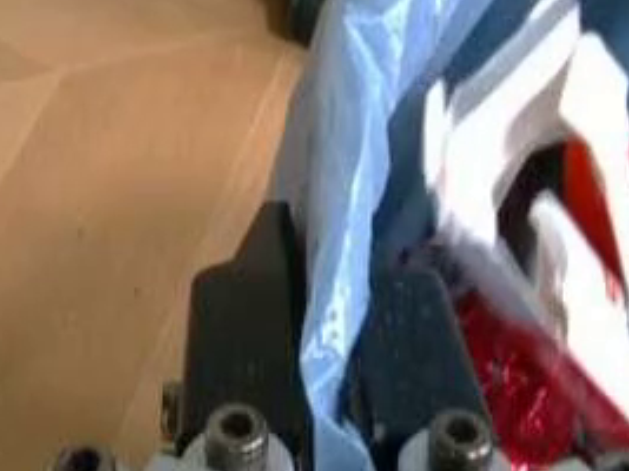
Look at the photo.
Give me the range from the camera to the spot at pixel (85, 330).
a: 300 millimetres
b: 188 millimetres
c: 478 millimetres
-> c
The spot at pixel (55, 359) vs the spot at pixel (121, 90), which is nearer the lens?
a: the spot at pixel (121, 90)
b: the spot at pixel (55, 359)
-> b
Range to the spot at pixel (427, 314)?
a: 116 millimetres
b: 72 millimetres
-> a
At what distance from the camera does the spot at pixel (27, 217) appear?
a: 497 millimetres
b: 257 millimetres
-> a
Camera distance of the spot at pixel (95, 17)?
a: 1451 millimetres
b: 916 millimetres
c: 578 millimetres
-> c
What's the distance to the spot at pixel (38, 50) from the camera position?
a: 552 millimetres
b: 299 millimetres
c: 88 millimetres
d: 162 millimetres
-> a
